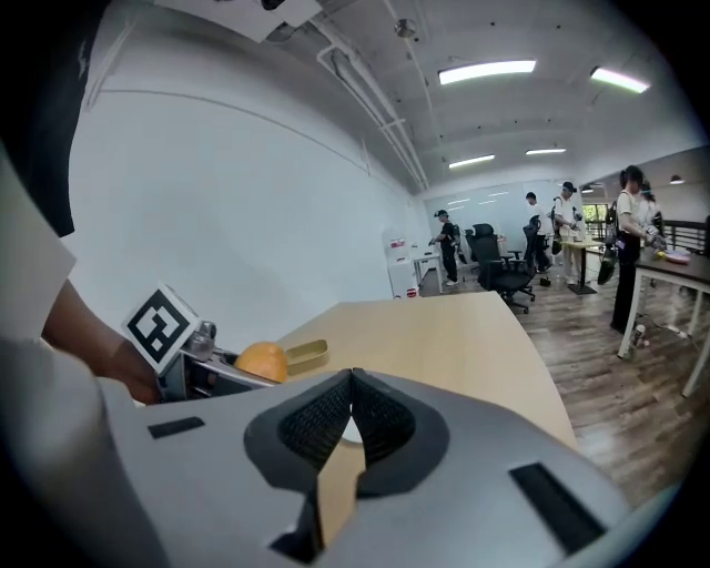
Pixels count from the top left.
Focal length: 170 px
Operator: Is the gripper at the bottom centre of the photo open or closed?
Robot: Closed, or nearly closed
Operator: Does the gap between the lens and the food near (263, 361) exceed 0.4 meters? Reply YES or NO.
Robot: NO
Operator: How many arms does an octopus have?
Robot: Eight
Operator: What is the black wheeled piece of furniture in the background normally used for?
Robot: Sitting at a desk
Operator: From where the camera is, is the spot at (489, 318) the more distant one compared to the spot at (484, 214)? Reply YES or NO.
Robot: NO
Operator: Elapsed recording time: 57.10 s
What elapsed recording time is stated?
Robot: 57.10 s
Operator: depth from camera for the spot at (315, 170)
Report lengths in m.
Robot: 1.122
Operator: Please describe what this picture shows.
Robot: A wide-angle view over a gripper shows a light wooden table with a round orange object and a small tan tray on it, in a white-walled room where several people stand near other tables.
